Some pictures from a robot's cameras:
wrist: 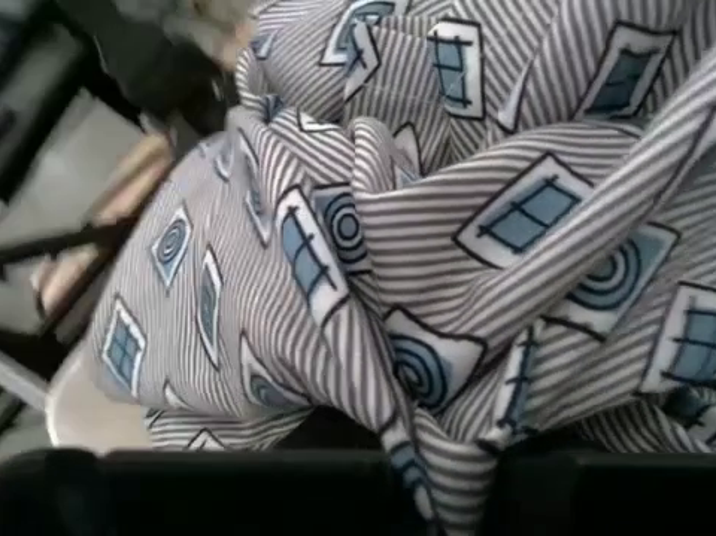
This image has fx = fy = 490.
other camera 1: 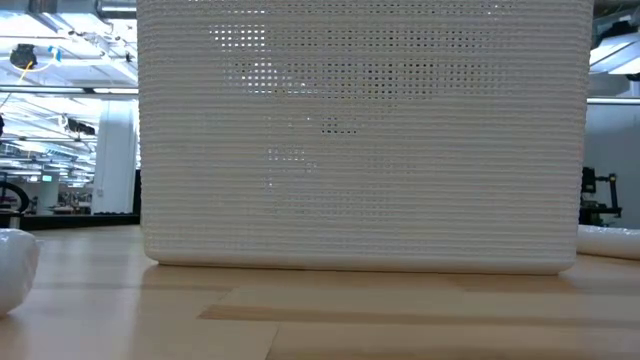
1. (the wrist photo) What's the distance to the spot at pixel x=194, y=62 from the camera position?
0.502 m
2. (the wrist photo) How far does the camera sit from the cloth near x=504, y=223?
0.074 m
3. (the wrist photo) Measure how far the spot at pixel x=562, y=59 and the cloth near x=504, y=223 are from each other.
0.030 m
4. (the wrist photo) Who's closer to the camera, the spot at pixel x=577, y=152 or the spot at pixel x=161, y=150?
The spot at pixel x=577, y=152
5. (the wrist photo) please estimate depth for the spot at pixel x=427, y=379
0.071 m
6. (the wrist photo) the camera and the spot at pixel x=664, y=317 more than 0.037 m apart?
Yes
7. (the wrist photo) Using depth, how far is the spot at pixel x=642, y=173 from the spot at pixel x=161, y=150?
0.692 m
